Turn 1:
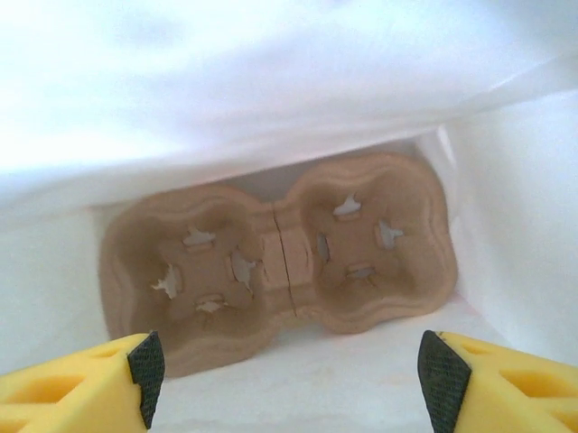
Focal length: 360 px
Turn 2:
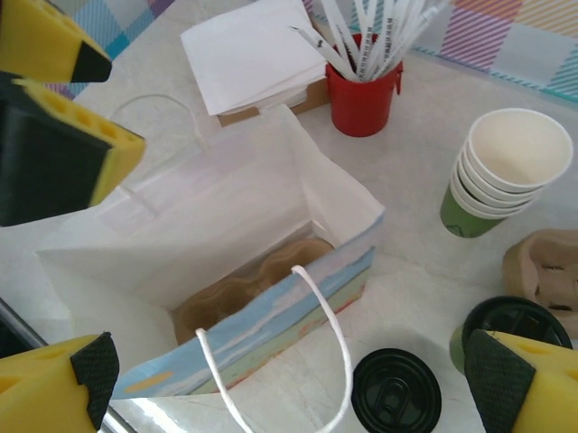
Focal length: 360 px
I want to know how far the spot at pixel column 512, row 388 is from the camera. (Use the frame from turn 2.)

about 0.075 metres

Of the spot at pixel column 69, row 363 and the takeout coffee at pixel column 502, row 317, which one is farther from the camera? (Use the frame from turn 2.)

the takeout coffee at pixel column 502, row 317

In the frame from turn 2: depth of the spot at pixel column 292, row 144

about 0.302 metres

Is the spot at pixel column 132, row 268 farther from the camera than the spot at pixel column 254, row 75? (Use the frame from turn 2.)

no

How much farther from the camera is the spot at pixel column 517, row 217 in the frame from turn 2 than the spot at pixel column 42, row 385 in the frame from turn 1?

0.402 metres

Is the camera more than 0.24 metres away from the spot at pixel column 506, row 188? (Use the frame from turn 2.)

yes

